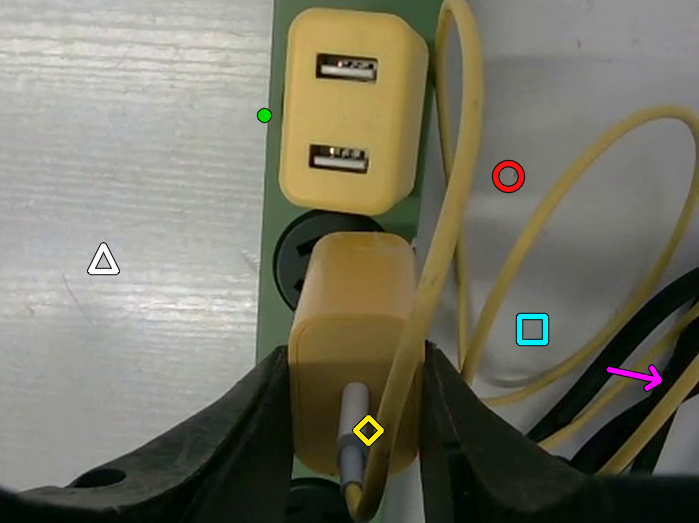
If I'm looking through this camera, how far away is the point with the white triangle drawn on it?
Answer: 8.9 inches or so.
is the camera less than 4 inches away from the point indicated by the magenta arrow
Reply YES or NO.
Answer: NO.
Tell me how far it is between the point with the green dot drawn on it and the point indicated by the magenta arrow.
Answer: 6.1 inches
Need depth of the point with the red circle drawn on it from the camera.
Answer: The camera is 7.9 inches from the point with the red circle drawn on it.
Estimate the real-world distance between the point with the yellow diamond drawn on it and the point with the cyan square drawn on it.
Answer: Roughly 5.3 inches.
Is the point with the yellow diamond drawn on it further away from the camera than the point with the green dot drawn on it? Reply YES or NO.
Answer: NO.
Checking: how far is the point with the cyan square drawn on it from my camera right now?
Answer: That's 8.4 inches.
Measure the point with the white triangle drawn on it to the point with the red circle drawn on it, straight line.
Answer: Close to 5.6 inches.
